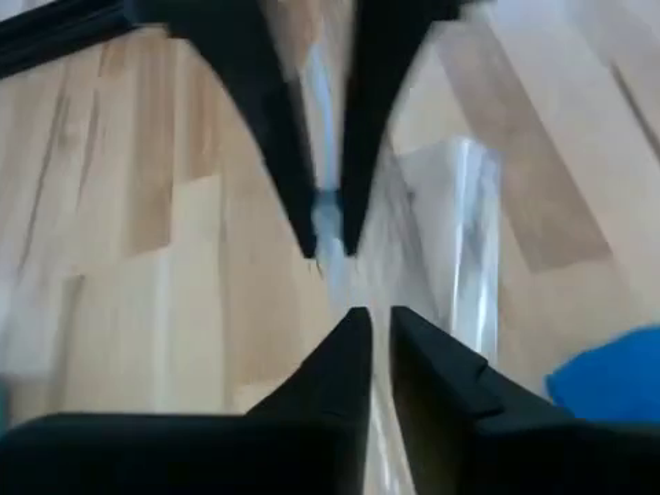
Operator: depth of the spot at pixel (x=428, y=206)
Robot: 0.281 m.
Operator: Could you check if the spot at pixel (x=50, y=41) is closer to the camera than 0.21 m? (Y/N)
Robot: N.
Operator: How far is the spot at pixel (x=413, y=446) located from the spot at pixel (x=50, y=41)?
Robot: 0.559 m.
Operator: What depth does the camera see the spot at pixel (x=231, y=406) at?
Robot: 0.250 m.
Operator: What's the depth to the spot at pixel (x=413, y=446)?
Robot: 0.079 m.
